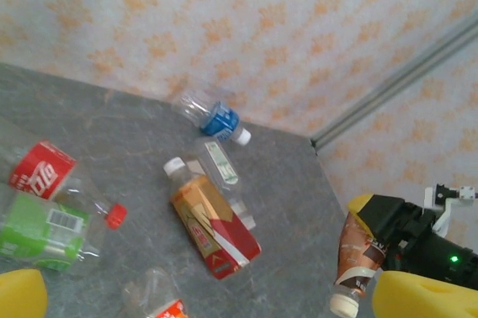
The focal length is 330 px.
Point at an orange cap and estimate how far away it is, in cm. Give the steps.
Position in the image: (118, 212)
Endpoints: (109, 226), (121, 206)
Span in the image = sqrt((121 - 109)^2 + (226 - 206)^2) = 23 px
True span: about 2.7 cm
Depth = focal length * true span / span in the image = 330 * 2.7 / 23 = 38.7 cm
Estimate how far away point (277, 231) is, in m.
0.604
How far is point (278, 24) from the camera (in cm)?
56.1
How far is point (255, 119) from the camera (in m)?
0.774
